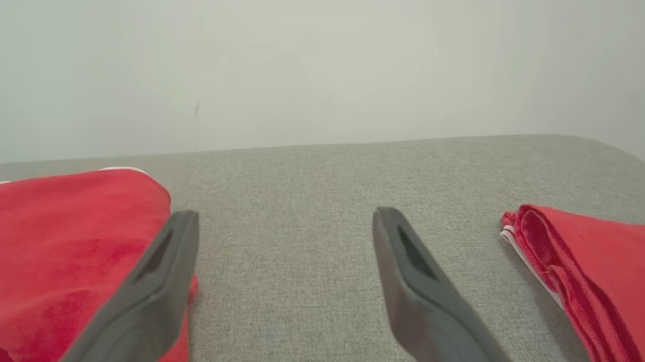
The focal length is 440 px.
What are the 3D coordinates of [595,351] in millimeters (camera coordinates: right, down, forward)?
(123, 77, 196)

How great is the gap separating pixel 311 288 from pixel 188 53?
43.5cm

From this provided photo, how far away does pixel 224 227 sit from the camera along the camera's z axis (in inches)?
12.34

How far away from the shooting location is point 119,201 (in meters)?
0.26

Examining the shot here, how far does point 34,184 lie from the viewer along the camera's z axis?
9.94 inches

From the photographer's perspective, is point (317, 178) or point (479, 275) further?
point (317, 178)

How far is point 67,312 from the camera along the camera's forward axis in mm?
170

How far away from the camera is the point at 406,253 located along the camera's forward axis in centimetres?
9.6

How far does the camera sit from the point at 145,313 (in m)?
0.08

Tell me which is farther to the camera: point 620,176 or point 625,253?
point 620,176

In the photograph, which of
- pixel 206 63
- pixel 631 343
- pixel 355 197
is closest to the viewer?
pixel 631 343

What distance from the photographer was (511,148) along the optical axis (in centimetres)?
46.1

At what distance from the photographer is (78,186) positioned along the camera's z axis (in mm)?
259

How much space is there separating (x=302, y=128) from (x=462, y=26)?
0.814 ft

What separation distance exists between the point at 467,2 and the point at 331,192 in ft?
1.19

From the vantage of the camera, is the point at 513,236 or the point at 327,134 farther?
the point at 327,134

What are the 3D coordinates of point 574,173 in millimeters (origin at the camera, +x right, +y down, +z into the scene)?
(229, -7, 408)

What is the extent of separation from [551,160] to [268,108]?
0.36 meters

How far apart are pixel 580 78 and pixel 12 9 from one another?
75.8 centimetres

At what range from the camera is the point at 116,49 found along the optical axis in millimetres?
573

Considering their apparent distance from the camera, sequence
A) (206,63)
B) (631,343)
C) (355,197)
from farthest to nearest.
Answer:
(206,63) > (355,197) > (631,343)

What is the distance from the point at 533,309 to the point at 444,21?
44.1 cm

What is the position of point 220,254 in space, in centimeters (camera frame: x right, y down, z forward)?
(-6.7, 4.8, 28.4)
